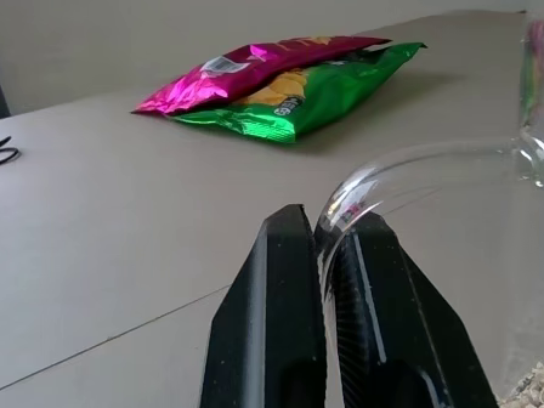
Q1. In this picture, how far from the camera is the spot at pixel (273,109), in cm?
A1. Depth: 34.3 centimeters.

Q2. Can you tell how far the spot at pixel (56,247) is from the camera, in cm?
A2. Close to 25.1 centimeters.

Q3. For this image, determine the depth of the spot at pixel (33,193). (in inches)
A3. The camera is 12.6 inches from the spot at pixel (33,193).

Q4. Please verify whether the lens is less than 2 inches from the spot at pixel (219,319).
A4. no

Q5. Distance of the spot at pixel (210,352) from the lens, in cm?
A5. It's about 6.6 centimeters away.

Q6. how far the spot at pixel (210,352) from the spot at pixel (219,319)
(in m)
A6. 0.005 meters

